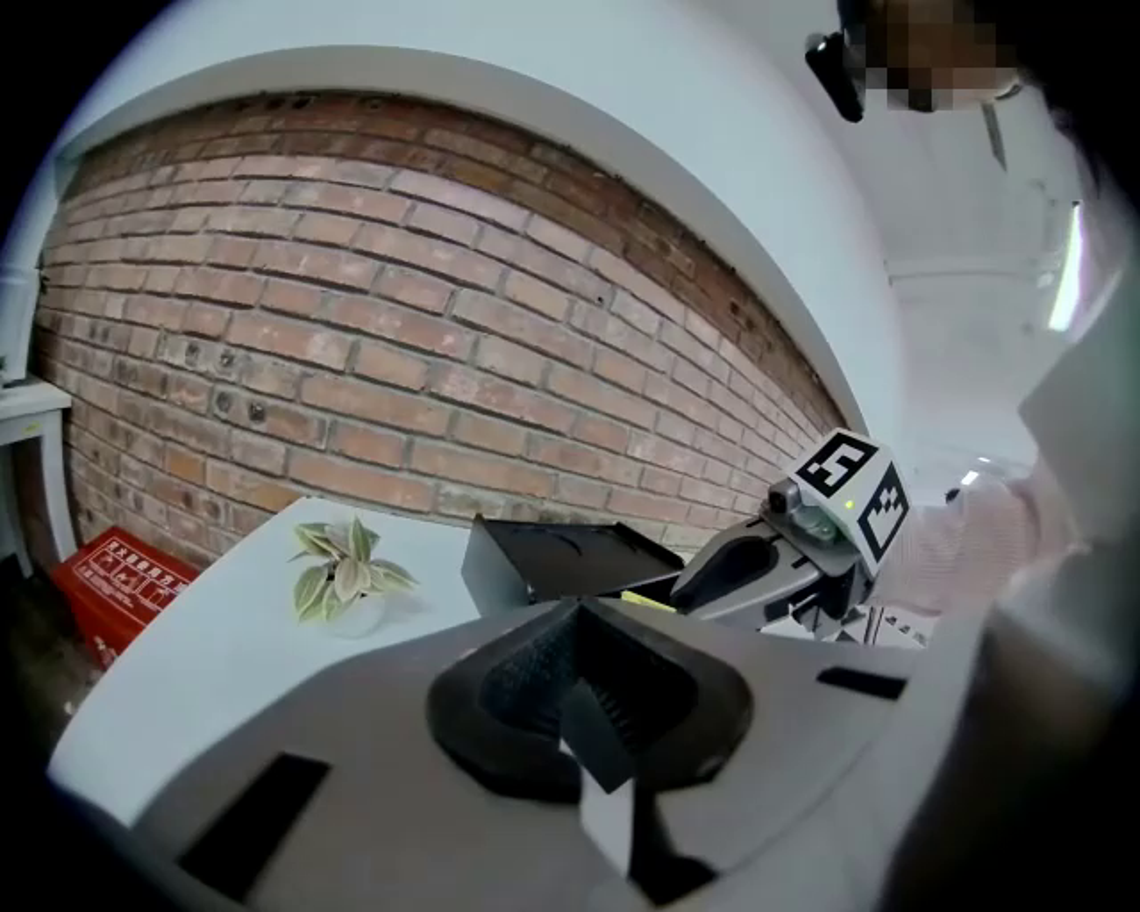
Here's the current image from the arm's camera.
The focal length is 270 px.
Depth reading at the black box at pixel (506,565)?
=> 21.4 centimeters
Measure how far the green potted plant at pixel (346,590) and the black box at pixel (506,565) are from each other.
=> 12.1 centimeters
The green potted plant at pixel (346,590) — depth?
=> 13.0 centimeters
